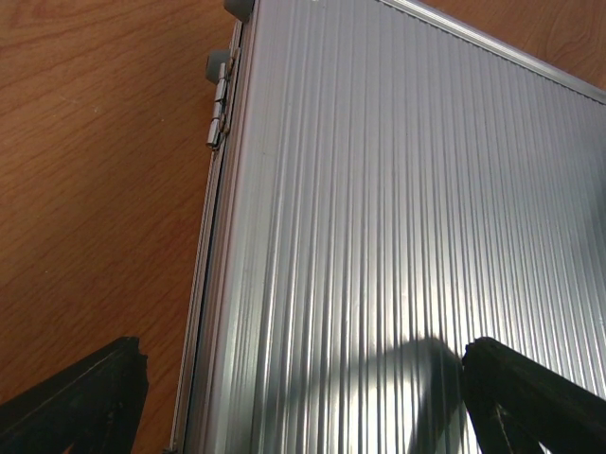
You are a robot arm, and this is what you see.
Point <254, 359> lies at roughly 7.4 centimeters from the camera.
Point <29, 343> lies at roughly 11.1 centimeters from the camera.
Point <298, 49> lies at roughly 10.0 centimeters from the camera.
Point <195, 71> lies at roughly 15.9 centimeters from the camera.
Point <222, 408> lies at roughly 7.0 centimeters from the camera.
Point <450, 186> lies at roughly 10.9 centimeters from the camera.
